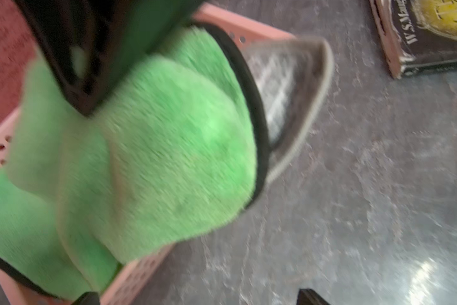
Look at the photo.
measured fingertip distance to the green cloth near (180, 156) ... 61 mm
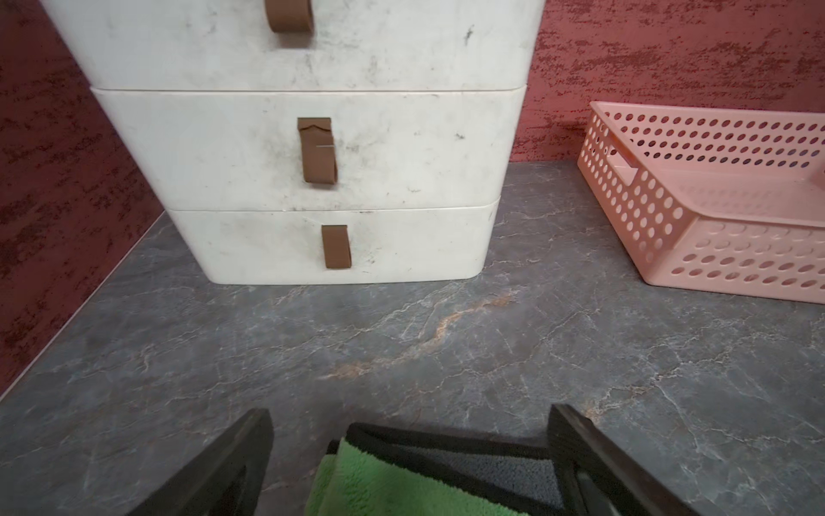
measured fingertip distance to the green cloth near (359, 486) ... 68 mm
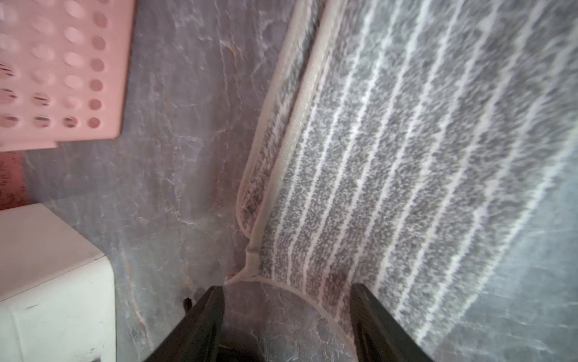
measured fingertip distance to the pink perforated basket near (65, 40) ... 207 mm
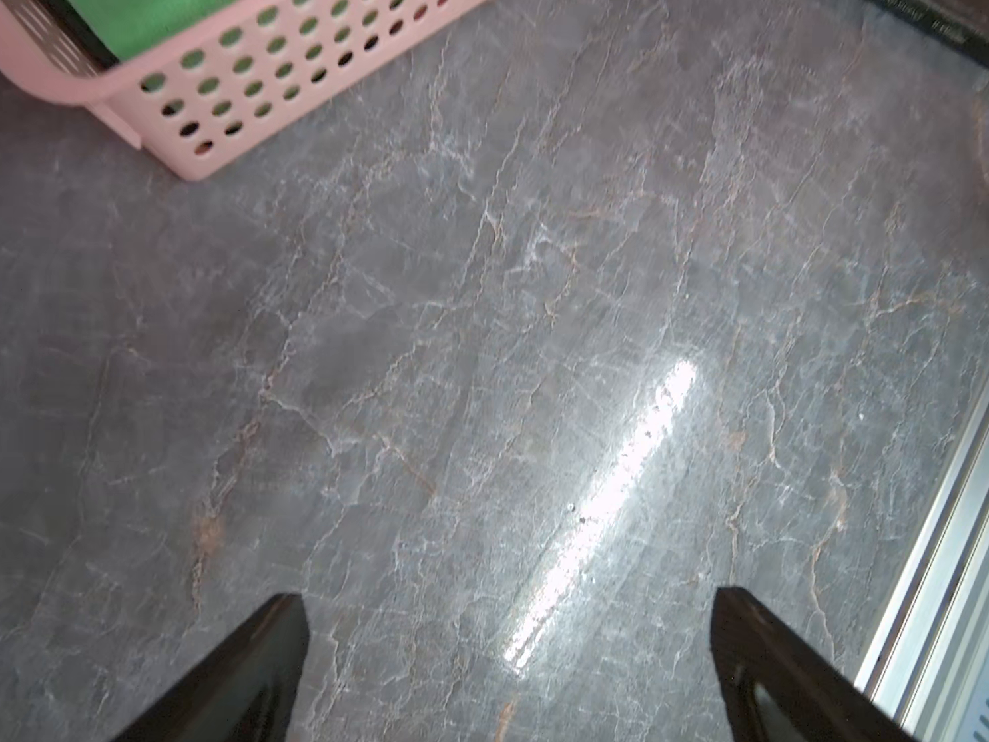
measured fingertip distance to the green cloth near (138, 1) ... 281 mm
